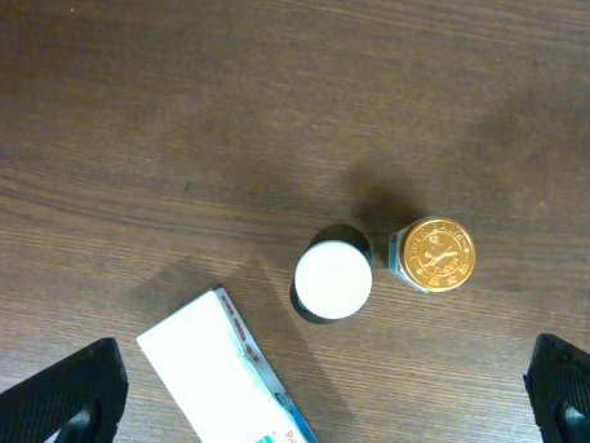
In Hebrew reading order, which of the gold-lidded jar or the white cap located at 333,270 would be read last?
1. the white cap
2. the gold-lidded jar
1

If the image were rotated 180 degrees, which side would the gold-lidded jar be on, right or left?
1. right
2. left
2

